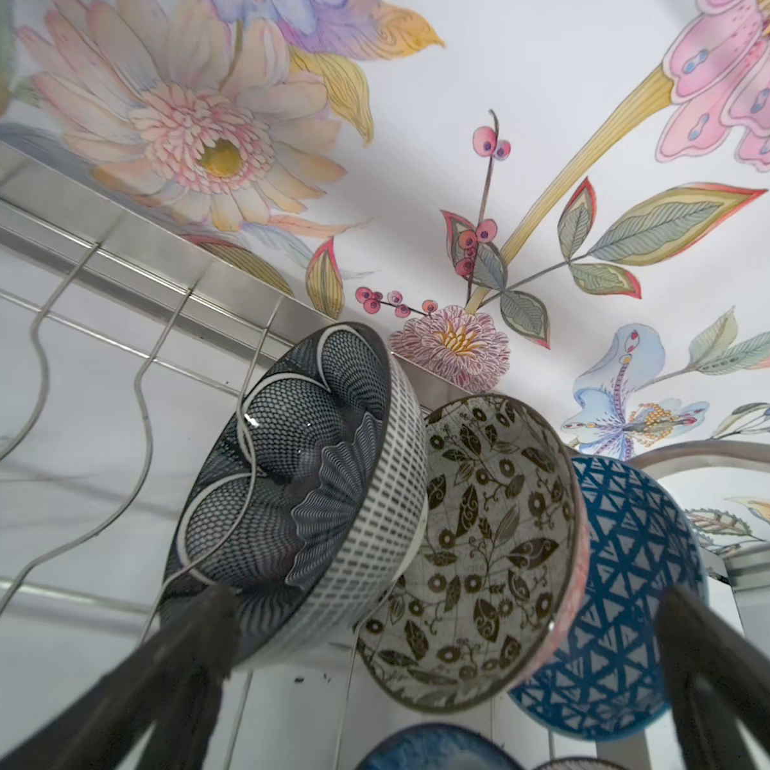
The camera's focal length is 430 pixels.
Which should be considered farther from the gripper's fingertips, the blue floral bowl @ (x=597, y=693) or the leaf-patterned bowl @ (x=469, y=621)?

The blue floral bowl.

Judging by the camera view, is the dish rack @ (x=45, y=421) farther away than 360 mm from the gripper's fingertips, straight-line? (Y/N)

N.

